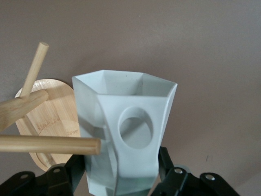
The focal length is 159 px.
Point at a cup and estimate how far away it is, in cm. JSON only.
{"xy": [126, 135], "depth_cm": 13.0}
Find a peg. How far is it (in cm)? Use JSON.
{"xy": [49, 144], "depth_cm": 8.9}
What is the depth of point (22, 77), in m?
0.32
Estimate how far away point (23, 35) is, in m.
0.31
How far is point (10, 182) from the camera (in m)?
0.10
